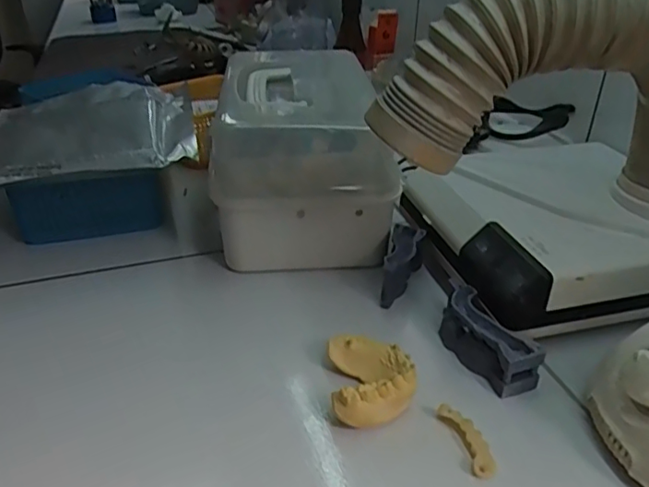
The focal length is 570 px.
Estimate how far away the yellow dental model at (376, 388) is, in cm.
35.9
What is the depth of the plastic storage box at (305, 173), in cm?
54.8
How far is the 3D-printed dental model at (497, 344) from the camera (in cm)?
38.9
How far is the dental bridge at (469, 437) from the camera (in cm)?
33.2
